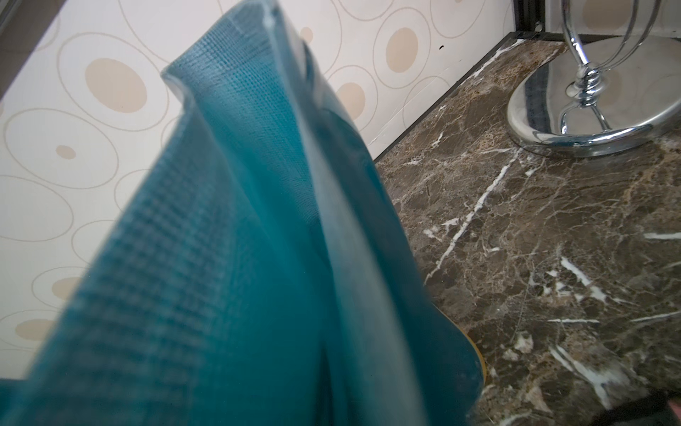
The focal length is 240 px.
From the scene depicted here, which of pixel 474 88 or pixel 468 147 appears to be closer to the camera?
pixel 468 147

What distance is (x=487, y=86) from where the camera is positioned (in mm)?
371

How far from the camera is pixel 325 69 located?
1.204 ft

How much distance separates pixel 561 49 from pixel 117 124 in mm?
609

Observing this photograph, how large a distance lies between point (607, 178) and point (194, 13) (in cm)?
47.3

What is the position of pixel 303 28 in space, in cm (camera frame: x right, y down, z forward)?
(-5.0, -23.5, 32.9)

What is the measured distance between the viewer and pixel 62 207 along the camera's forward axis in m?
0.347

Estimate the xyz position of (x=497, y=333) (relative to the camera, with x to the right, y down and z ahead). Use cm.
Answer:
(14.4, 10.4, 21.6)

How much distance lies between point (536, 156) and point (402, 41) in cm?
25.5

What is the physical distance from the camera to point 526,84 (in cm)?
30.4

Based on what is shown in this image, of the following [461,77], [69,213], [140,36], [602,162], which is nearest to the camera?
[602,162]

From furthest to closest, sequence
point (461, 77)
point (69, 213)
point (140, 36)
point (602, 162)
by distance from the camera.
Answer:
point (461, 77) → point (69, 213) → point (140, 36) → point (602, 162)

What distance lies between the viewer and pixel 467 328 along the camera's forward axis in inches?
9.12

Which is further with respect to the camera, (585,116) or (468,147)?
(468,147)

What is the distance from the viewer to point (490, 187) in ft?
0.945

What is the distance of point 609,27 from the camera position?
347mm

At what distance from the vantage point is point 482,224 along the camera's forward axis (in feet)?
0.893

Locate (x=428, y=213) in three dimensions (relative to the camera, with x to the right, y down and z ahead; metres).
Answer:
(0.120, 0.002, 0.321)

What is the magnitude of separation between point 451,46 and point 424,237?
0.325m

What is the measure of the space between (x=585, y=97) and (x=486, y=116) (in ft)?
0.344

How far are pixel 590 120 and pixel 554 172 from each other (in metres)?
0.055

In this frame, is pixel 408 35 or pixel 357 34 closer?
pixel 357 34

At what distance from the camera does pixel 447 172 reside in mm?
336
